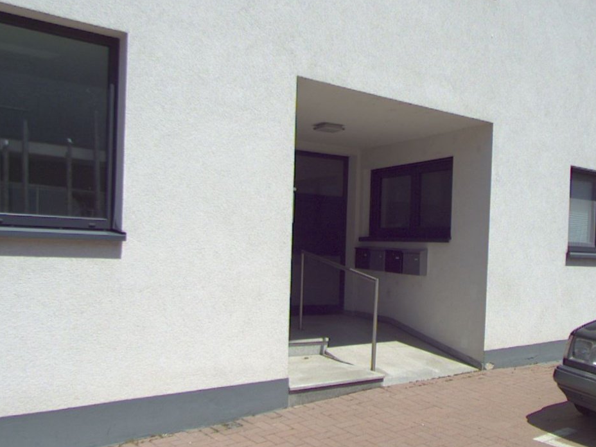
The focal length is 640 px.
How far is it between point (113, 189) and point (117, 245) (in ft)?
1.38

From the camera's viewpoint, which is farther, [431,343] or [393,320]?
[393,320]

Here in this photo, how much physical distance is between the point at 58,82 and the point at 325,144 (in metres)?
5.01

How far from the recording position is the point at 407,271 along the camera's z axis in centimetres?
809

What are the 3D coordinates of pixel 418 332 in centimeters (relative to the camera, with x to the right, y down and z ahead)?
(155, 134, 797)

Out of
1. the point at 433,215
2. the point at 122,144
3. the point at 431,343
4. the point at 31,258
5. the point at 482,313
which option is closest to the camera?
the point at 31,258

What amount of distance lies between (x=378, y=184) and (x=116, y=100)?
517 centimetres

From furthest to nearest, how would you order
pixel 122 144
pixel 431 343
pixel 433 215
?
pixel 433 215 → pixel 431 343 → pixel 122 144

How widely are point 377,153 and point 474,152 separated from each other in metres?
2.02

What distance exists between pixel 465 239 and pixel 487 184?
0.69m

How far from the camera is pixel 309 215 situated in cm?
922

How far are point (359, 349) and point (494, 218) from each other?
207 cm

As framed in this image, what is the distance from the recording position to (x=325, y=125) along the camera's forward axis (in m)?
7.46

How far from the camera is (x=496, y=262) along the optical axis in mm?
7013

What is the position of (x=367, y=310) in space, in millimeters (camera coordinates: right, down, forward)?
(1018, 1208, 9096)

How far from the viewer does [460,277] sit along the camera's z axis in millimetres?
7333

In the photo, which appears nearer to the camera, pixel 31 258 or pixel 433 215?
pixel 31 258

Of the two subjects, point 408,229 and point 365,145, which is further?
point 365,145

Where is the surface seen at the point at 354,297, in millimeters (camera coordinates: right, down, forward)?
(853, 1048, 9302)

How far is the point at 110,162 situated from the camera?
4.66m

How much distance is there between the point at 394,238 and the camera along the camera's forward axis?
8.50m

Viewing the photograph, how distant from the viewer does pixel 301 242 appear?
9.15 metres

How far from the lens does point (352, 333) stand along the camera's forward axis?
775cm
